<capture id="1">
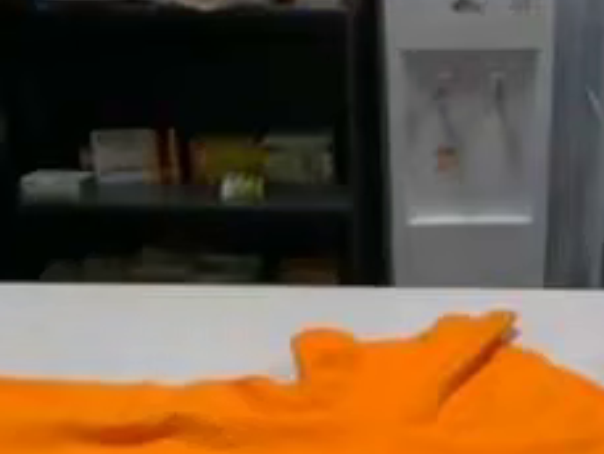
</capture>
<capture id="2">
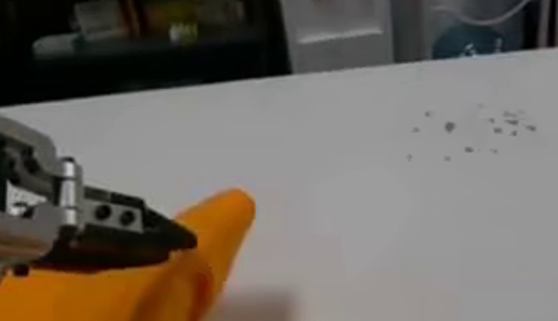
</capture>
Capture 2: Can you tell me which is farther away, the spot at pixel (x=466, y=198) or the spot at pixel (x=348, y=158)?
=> The spot at pixel (x=348, y=158).
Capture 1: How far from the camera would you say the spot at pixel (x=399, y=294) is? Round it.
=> 2 feet.
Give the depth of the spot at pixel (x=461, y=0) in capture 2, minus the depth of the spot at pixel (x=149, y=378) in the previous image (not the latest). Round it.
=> 5 feet.
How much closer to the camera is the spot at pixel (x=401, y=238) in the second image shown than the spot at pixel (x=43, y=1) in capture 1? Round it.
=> 4 feet.
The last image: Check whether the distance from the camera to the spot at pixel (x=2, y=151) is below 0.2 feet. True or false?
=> False.
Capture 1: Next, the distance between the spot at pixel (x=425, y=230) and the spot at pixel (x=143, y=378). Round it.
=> 4 feet.
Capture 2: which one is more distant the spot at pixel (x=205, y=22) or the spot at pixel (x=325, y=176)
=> The spot at pixel (x=205, y=22).
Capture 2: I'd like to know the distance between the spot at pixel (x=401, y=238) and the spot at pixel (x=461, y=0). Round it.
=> 6 feet.
